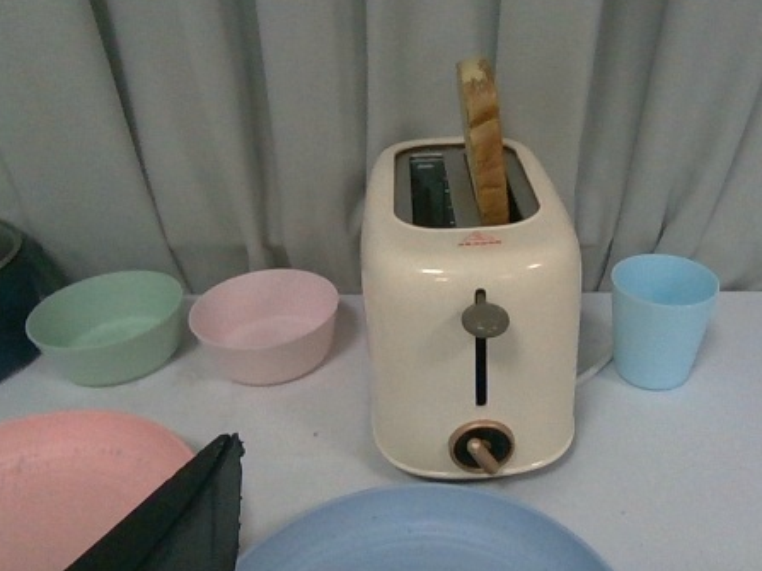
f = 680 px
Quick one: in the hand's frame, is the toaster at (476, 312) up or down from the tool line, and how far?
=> down: 4.5 inches
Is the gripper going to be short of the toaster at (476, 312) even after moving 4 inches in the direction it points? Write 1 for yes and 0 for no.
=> 1
